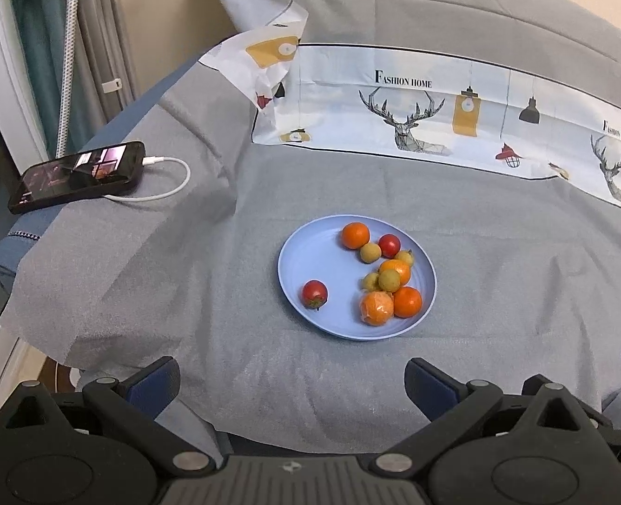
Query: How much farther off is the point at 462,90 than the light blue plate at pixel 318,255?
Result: ~8.3in.
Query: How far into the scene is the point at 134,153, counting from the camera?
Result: ~12.7in.
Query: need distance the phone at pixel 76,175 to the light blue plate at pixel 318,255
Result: ~12.3in.
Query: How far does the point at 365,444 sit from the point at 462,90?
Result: ~28.6in.
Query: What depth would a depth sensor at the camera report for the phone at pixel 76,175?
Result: ~11.7in.
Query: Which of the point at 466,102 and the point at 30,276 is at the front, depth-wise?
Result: The point at 30,276.
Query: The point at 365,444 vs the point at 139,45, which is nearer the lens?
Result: The point at 365,444.
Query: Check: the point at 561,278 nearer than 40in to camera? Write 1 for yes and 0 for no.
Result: 1
